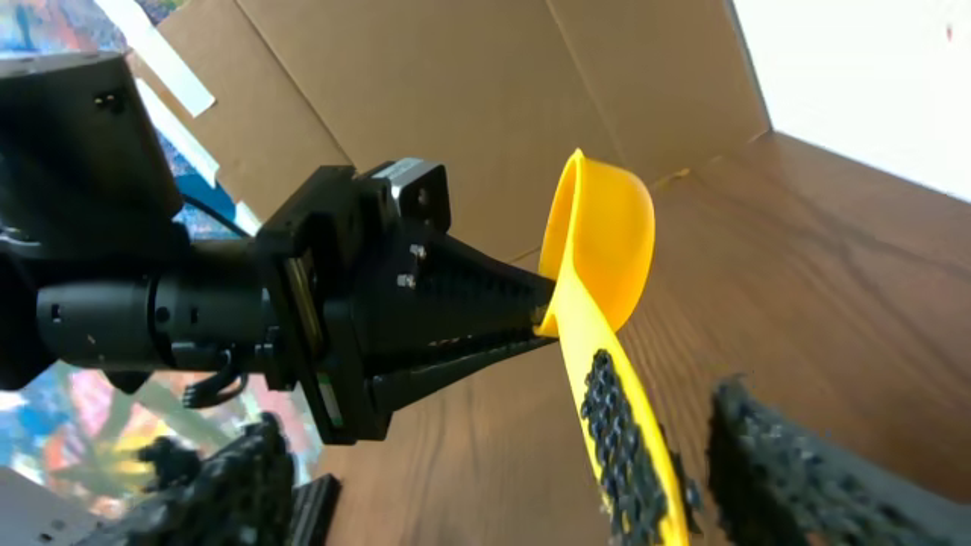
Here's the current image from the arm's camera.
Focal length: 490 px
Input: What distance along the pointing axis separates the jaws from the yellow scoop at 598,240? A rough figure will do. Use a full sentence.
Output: In the pointing direction, the distance still to close between the jaws and the yellow scoop at 598,240 is 0.06 m.
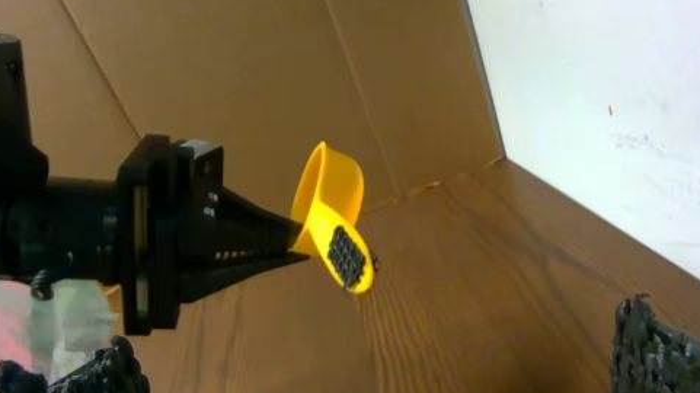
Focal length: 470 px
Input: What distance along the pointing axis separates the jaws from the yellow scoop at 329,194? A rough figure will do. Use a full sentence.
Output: In the pointing direction, the distance still to close between the jaws and the yellow scoop at 329,194 is 0.15 m.
